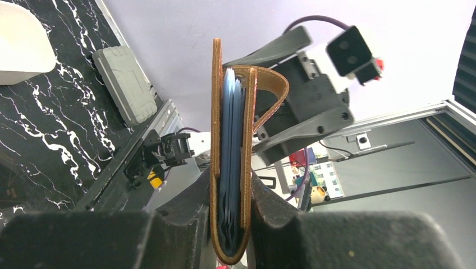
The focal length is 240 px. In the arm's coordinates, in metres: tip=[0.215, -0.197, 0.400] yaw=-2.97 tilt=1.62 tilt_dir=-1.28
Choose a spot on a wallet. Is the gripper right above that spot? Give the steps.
Wallet: pixel (230, 187)
Where the gripper would land: left of the image
Offset right in the image ≈ -0.035 m (measured in the arm's xy plane; from this camera angle, the point appears right of the landing spot)
Offset up in the image ≈ -0.043 m
Image right, in the arm's axes = (cos(yaw), sin(yaw)) = (cos(-2.97), sin(-2.97)) = (-0.985, -0.171)
Image up, in the arm's axes = (-sin(yaw), cos(yaw)) = (0.171, -0.985)
Move = offset right × image right + offset up × image up = -0.035 × (-0.985, -0.171) + (-0.043) × (0.171, -0.985) = (0.027, 0.048) m
Target = tip + move = (0.215, -0.197) + (0.027, 0.048) = (0.242, -0.149) m
Length of the move = √(0.027² + 0.048²) = 0.055 m
Lined up (within 0.02 m)? 0.055 ≥ 0.02, so no
